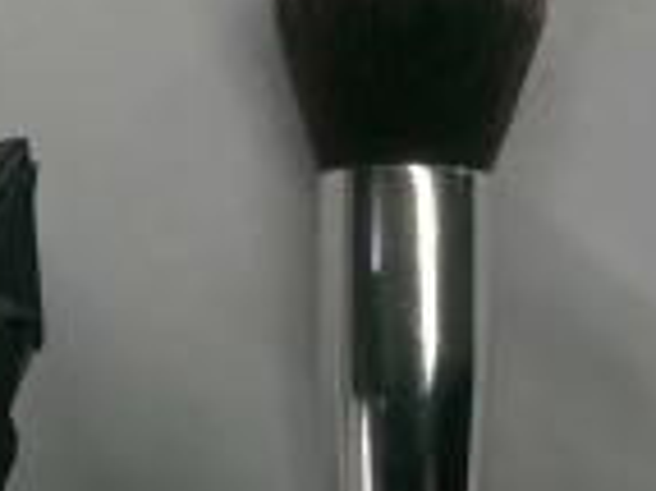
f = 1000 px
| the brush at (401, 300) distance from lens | 9.9 centimetres |
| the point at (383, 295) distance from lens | 9.8 centimetres |
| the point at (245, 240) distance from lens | 13.5 centimetres |
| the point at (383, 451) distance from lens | 9.8 centimetres |
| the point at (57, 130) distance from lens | 13.6 centimetres |
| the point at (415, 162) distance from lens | 11.3 centimetres |
